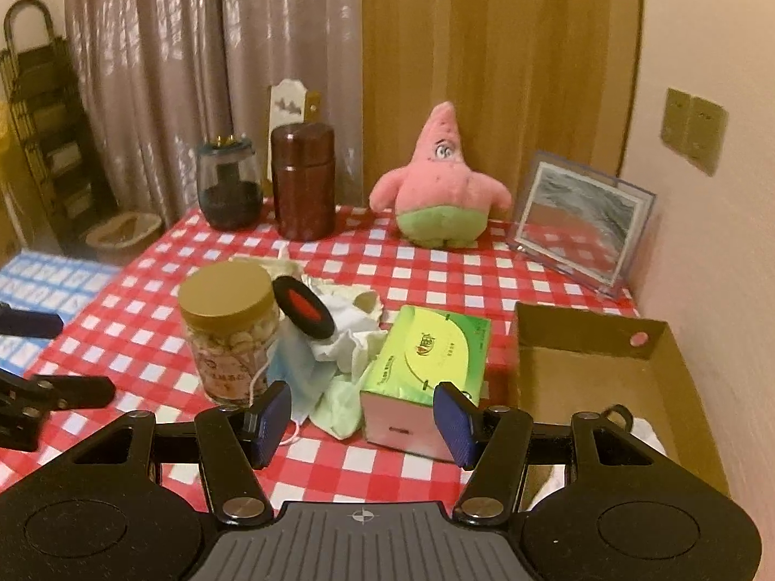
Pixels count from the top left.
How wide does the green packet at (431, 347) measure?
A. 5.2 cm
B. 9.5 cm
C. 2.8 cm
B
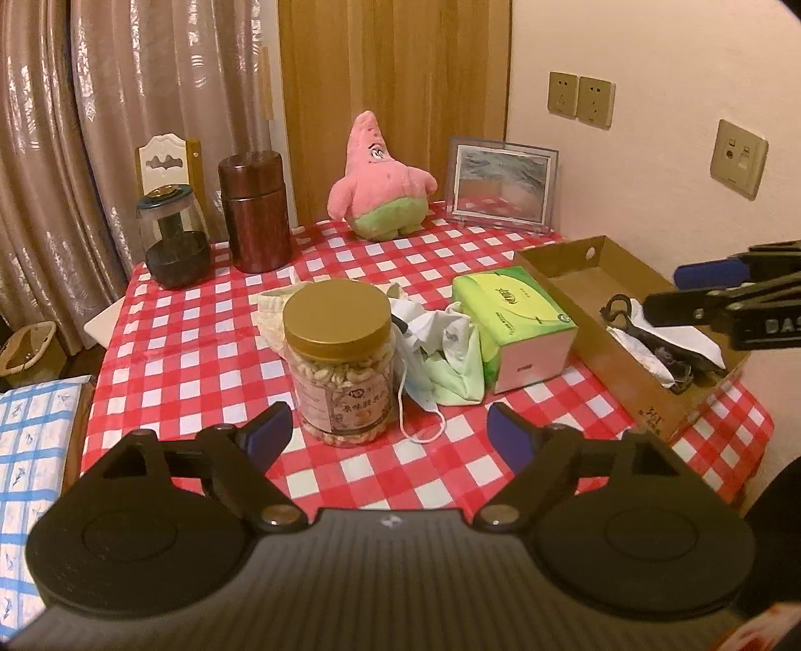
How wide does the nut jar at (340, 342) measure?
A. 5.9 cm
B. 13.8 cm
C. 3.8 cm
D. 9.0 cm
D
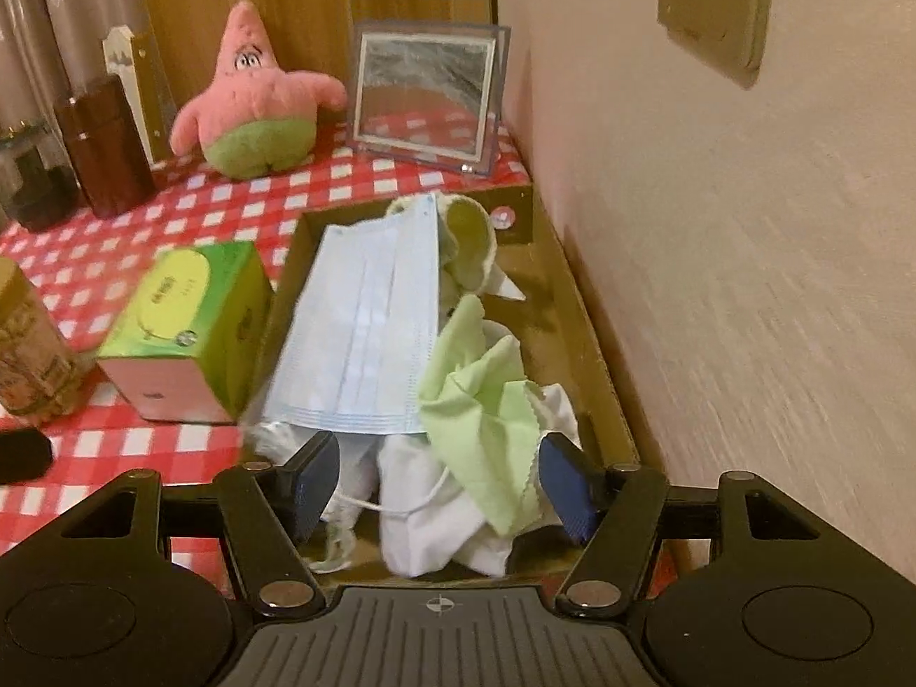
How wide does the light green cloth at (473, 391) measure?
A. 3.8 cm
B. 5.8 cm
B
